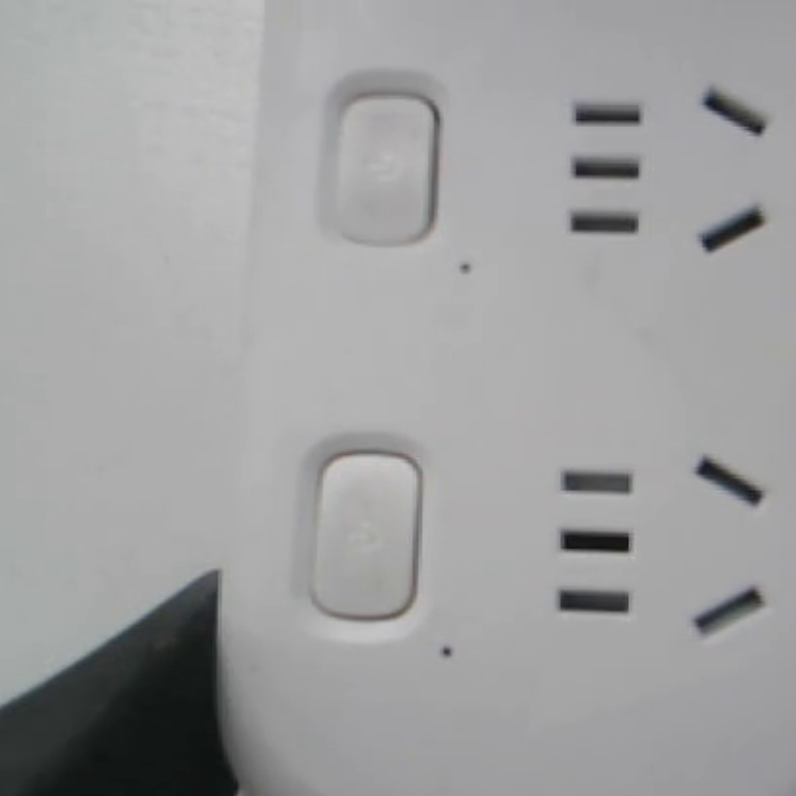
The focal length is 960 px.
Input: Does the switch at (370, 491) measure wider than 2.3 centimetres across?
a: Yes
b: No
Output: b
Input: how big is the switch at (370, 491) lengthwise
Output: 1.7 centimetres
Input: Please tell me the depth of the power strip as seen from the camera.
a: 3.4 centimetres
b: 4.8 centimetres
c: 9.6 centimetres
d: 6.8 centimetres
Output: c
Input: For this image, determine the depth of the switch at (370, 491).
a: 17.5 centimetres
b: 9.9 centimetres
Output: b
